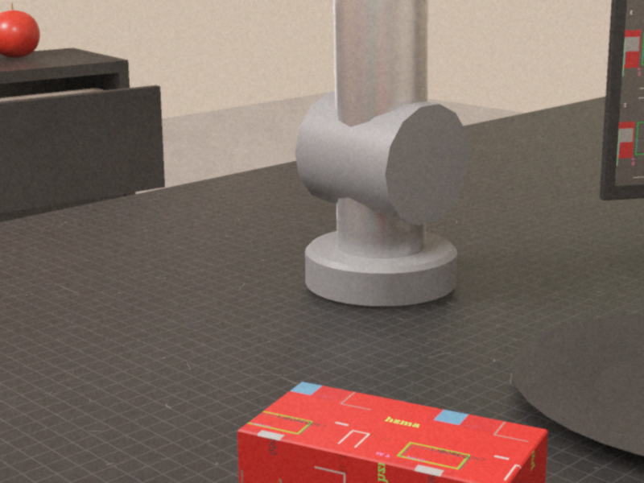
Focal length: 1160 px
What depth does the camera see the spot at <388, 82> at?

893 mm

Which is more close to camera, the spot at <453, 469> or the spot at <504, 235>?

The spot at <453, 469>

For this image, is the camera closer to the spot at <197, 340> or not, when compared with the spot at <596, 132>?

Yes

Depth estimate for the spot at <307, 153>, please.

942 mm

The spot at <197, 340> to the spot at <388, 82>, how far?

244 mm

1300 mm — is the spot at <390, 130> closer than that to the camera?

Yes

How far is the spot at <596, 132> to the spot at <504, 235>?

558 mm

